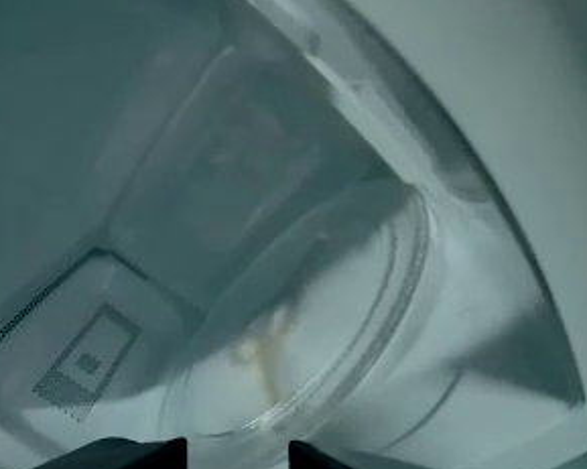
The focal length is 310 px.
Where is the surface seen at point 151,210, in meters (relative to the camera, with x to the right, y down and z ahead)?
(-0.159, -0.032, 0.326)

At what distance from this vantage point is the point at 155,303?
13.69 inches

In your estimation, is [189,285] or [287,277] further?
[189,285]

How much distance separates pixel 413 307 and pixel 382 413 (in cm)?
4.8

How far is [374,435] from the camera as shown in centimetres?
10.1

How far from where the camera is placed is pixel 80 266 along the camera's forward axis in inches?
11.32

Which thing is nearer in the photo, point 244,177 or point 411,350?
point 411,350

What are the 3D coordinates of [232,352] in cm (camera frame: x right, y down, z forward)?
(-4.8, 9.4, 22.9)

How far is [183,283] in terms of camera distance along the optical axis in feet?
1.198

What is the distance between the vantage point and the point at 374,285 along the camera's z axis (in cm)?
16.4

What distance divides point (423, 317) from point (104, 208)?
316mm

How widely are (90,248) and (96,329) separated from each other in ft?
0.316

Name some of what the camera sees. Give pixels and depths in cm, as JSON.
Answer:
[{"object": "plate", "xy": [293, 331], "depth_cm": 19.1}]

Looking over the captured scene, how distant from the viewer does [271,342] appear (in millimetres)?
201

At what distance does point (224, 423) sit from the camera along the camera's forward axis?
0.560 ft

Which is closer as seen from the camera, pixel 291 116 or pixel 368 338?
pixel 368 338

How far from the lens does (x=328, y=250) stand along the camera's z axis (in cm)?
23.2

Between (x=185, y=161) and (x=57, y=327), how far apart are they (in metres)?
0.214
